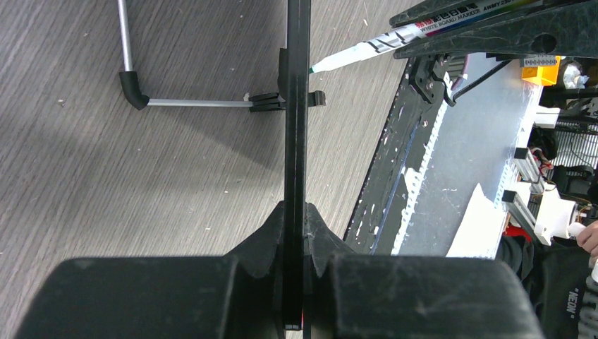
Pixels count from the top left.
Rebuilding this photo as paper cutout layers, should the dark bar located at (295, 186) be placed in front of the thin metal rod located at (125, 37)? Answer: yes
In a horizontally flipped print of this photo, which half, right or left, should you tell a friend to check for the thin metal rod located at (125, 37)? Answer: right
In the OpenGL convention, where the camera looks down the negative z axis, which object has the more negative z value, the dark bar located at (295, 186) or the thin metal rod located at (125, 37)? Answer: the thin metal rod
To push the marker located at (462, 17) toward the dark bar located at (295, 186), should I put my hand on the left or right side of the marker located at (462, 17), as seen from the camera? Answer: right
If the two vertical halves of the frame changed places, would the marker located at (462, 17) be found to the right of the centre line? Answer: no
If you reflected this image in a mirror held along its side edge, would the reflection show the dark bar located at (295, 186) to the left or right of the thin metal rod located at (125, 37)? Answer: left
